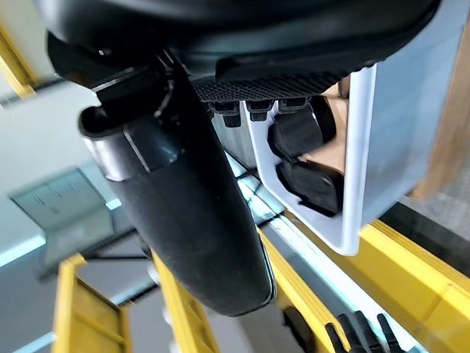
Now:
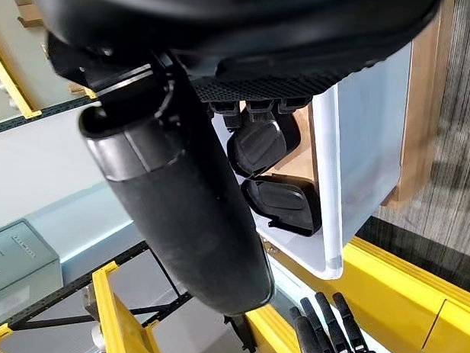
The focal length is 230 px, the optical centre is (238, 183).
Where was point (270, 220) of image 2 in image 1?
[299, 199]
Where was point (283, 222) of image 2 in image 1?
[311, 202]
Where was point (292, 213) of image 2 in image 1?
[319, 195]
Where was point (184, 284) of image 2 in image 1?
on the gripper
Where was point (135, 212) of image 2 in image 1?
on the gripper
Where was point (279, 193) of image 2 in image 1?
[311, 178]
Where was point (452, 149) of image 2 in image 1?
out of view
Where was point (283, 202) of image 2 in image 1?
[313, 186]
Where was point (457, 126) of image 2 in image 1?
out of view
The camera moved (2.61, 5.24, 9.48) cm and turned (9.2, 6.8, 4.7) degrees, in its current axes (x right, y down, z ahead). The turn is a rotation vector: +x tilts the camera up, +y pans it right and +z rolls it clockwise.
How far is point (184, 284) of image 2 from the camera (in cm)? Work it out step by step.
Same point in image 1: it moves with the camera, so can't triangulate
Depth ≈ 8.6 cm
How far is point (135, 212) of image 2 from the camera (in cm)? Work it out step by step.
Same point in image 1: it moves with the camera, so can't triangulate
Depth ≈ 6.8 cm
